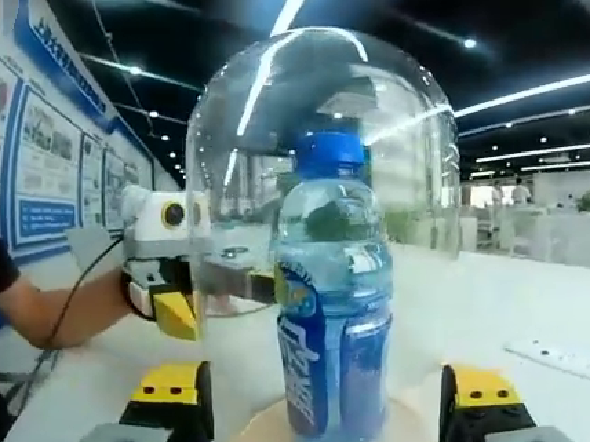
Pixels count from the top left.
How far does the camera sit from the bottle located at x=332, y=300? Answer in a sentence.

The estimated depth of the bottle located at x=332, y=300 from the camera is 13.6 centimeters.

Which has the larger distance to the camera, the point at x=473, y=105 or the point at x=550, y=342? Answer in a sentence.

Between the point at x=473, y=105 and the point at x=550, y=342, the one lying at greater depth is the point at x=473, y=105.

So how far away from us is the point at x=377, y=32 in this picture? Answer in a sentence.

Relative to the camera, the point at x=377, y=32 sits at a depth of 249.0 centimeters.

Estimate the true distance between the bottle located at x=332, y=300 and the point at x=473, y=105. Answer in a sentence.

The bottle located at x=332, y=300 and the point at x=473, y=105 sit about 458.4 centimeters from each other.

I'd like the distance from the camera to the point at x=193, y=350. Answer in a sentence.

The distance between the lens and the point at x=193, y=350 is 36.2 centimeters.

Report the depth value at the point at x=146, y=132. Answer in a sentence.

In this image, the depth of the point at x=146, y=132 is roughly 476.1 centimeters.

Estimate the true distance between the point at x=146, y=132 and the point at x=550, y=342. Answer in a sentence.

Going straight from the point at x=146, y=132 to the point at x=550, y=342 covers 576.5 centimeters.

